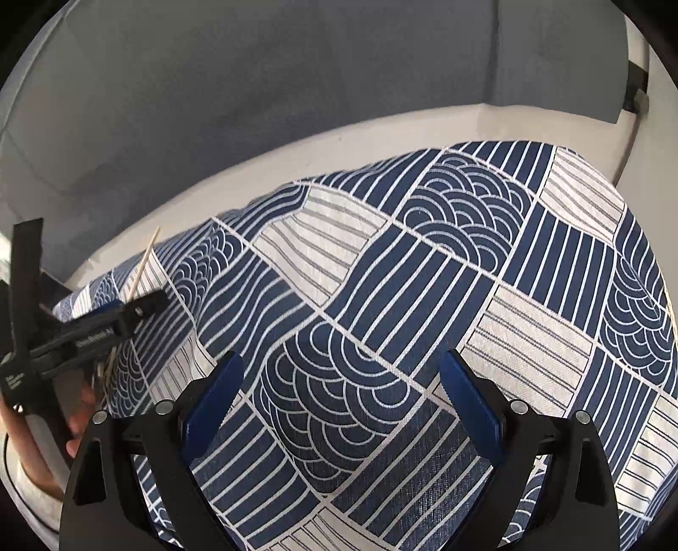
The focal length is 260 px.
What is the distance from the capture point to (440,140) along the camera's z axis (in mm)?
204

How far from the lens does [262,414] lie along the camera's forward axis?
0.409 feet

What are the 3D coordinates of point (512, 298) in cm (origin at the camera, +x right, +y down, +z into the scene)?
(9.4, 0.9, 11.8)

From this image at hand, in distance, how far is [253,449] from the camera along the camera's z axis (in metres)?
0.116

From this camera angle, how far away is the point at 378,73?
17.2 centimetres

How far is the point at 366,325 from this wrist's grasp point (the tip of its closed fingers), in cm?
2.0

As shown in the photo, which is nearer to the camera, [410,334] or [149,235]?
[410,334]

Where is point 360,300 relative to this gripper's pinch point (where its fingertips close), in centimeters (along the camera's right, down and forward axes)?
(1.1, -2.7, 1.1)

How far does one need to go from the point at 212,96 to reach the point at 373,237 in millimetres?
197

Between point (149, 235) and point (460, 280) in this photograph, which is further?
point (149, 235)

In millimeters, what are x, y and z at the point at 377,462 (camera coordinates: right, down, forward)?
(18, 84, 100)

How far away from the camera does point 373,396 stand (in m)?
0.116

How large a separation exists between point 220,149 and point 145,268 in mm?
152

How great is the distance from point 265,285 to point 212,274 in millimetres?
55

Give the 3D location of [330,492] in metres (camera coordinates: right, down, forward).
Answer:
(-0.004, 0.102, 0.096)

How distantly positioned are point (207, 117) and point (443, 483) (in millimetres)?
322

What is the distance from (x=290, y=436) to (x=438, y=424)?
0.074 meters

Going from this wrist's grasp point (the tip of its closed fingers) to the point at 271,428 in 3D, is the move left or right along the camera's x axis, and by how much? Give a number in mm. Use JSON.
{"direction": "left", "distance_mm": 36}

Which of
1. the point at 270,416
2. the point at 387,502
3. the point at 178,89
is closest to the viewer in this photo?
the point at 387,502

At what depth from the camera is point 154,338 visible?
0.177 meters

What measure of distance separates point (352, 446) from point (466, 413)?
0.185 ft

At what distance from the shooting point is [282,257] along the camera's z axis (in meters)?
0.167

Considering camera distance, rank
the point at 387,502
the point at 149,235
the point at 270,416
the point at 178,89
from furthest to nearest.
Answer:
1. the point at 149,235
2. the point at 178,89
3. the point at 270,416
4. the point at 387,502

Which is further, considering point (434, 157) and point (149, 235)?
point (149, 235)

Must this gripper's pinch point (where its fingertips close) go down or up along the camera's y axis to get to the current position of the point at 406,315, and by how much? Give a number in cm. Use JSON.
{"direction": "up", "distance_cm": 2.0}

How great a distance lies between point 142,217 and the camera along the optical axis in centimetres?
28.4

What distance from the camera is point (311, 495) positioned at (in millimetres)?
98
